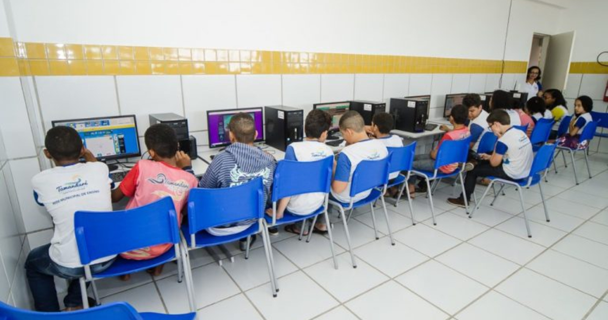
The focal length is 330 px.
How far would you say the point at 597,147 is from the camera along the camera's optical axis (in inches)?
231

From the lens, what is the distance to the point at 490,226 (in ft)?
9.84

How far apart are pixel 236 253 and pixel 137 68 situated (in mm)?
1594

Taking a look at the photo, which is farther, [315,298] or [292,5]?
[292,5]

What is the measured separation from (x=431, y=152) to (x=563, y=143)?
7.77 feet

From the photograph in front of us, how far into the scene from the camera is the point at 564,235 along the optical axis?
285 cm

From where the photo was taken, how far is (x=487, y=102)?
5.06 m

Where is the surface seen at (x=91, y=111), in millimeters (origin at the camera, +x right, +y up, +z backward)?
(-1535, 348, -2414)

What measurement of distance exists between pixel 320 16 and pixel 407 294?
271 centimetres

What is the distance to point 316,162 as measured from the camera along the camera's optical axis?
2094 millimetres

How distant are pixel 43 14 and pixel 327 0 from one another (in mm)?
2409

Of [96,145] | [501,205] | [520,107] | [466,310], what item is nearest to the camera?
[466,310]

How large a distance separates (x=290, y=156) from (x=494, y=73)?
4.90m

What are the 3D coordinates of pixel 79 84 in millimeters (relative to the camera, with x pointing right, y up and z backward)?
(-1571, 528, -2338)

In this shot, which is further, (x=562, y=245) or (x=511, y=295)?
(x=562, y=245)

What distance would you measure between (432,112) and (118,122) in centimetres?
409

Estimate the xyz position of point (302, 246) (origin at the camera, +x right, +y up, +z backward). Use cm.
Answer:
(-1, -68, -264)

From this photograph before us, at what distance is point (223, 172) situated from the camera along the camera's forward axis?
1.94 m

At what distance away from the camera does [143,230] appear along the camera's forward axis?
60.1 inches

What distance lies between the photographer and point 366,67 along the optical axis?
12.9ft

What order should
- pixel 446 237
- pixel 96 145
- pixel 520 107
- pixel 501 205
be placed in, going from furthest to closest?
1. pixel 520 107
2. pixel 501 205
3. pixel 446 237
4. pixel 96 145

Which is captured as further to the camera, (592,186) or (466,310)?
(592,186)

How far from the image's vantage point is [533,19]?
5.88 meters
